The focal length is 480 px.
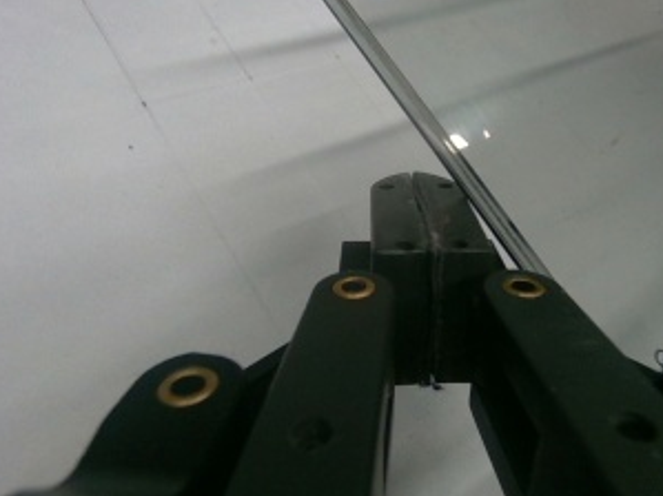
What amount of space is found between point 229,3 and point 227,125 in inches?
1.98

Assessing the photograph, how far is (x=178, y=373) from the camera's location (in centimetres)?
6.6

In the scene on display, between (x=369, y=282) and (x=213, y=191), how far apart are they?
6.2cm

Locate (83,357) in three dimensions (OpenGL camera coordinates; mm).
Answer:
(-50, -22, -102)

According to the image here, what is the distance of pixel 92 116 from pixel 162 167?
23mm

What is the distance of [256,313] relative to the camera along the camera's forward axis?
0.369 feet

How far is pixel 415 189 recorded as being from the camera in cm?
10.7

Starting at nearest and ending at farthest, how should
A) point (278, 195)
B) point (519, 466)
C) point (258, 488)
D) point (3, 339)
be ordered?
point (258, 488) < point (519, 466) < point (3, 339) < point (278, 195)

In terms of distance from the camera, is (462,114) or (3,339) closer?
(3,339)

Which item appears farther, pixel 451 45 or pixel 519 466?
pixel 451 45

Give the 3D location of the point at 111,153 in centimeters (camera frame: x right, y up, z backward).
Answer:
(-5.4, 2.3, -12.5)

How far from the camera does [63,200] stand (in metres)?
0.12

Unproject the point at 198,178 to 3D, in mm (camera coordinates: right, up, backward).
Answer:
(-33, 18, -126)

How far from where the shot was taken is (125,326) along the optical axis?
107 mm

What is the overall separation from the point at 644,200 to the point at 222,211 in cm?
13.5

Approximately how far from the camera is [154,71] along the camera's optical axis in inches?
5.48

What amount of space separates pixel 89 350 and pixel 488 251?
0.08m

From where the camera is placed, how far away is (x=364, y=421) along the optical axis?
0.05 m

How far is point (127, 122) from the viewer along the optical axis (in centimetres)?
13.0

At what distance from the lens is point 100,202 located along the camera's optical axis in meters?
0.12

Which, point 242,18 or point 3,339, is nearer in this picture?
point 3,339

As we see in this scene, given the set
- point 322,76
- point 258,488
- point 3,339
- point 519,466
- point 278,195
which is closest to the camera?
point 258,488

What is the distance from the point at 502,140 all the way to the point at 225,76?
3.48 inches
